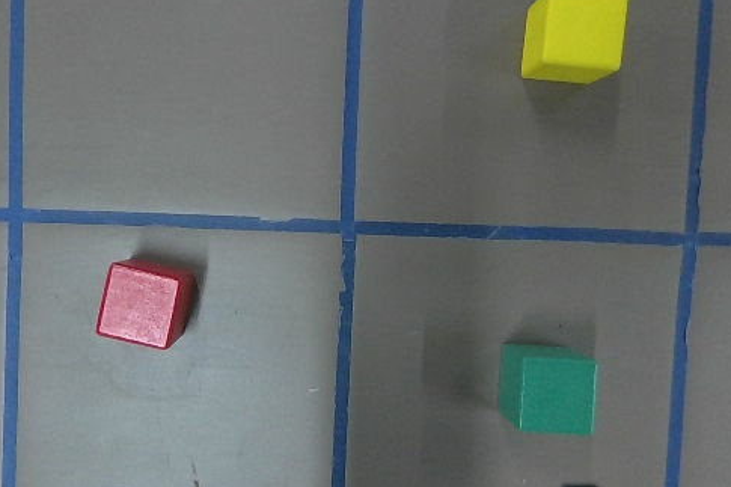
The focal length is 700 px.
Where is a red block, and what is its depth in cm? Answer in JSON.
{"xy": [146, 302], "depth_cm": 44.9}
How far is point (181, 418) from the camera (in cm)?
50.7
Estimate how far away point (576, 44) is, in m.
0.44
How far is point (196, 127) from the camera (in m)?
0.49
